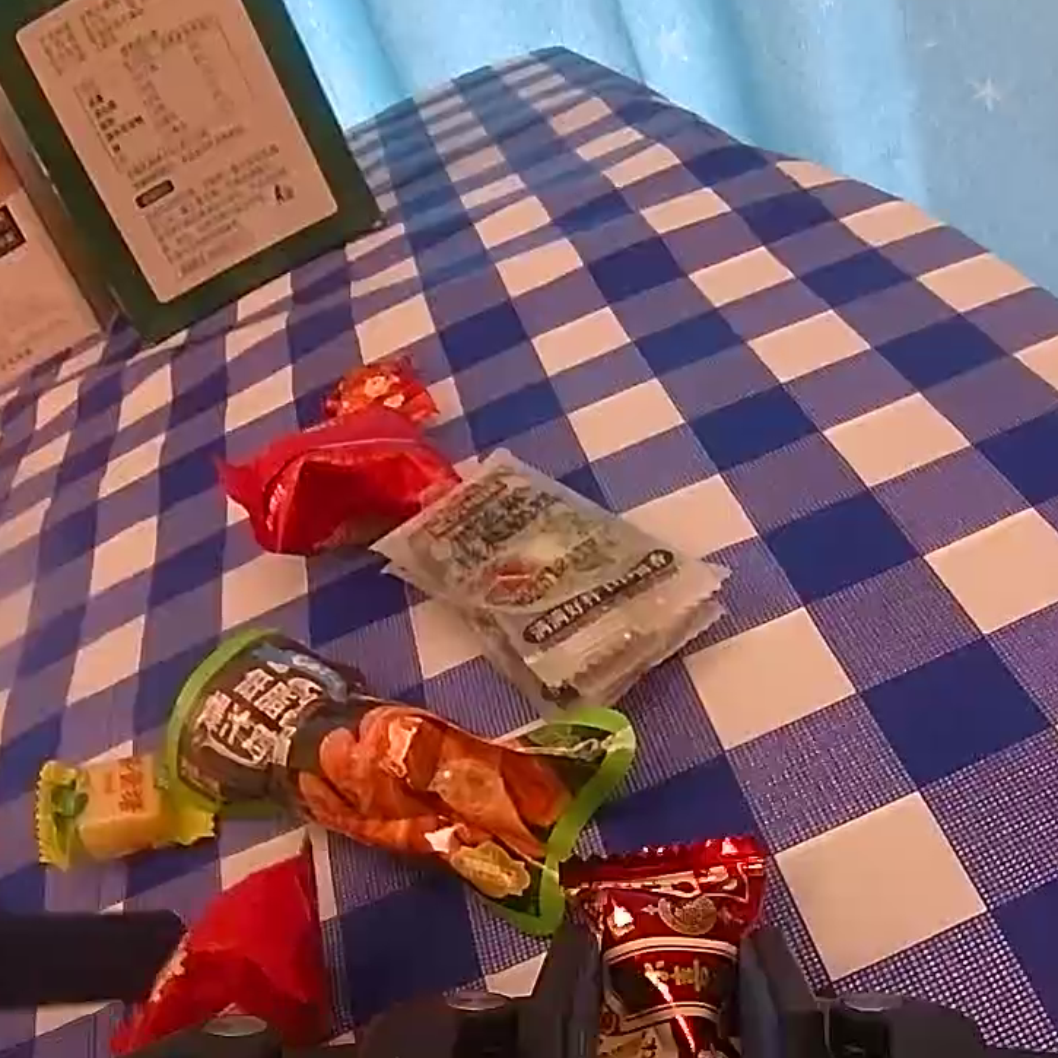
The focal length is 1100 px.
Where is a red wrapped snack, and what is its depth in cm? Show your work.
Location: (336, 480)
Edge pixels: (251, 522), (428, 445)
Size in the image = √((428 − 251)² + (522 − 445)²) = 193 px
Real size ≈ 5.1 cm
Depth = focal length × real size ÷ size in the image = 1100 × 5.1 ÷ 193 = 29.1 cm
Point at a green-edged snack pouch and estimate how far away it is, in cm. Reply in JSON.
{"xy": [409, 772], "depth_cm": 19.6}
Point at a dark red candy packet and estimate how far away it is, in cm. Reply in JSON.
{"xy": [674, 998], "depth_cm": 13.6}
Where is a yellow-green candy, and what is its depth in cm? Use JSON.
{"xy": [117, 816], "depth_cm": 23.0}
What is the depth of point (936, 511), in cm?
23.9
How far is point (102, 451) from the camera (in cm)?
39.0
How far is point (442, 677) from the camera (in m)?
0.248
